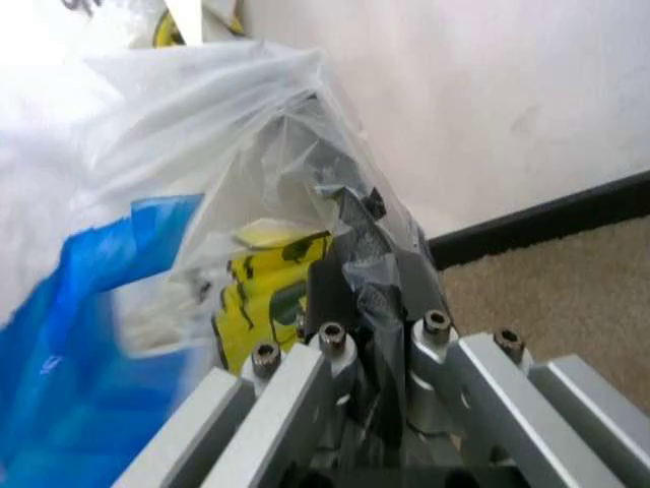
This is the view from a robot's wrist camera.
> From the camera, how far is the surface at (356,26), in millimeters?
The depth is 346 mm.
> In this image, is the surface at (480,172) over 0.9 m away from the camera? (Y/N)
N.
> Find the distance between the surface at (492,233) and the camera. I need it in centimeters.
46.6 cm, roughly.
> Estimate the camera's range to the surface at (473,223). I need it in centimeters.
That's 46.7 cm.
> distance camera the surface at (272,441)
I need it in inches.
It's 2.4 in away.
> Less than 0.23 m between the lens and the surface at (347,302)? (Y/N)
Y.
